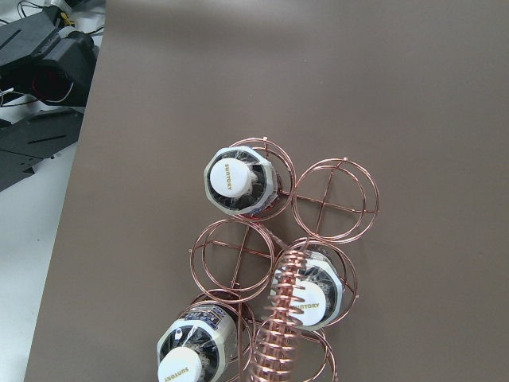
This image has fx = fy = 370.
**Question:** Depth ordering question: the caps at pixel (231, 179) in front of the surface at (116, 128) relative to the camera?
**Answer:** yes

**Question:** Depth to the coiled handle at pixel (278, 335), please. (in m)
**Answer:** 0.263

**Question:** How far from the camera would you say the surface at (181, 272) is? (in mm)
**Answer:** 496

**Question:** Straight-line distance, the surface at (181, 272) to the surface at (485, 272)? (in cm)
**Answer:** 39.4

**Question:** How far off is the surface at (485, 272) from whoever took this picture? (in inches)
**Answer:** 18.5

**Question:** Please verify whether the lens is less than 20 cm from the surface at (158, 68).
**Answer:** no

